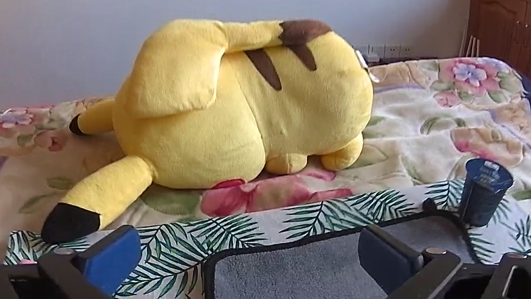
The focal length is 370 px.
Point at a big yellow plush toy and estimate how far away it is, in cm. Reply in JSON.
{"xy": [213, 103], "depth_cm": 45.0}
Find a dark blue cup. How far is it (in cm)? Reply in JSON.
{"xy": [487, 182], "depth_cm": 35.5}
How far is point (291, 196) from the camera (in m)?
0.472
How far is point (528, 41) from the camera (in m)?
1.140
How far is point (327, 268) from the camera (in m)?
0.336
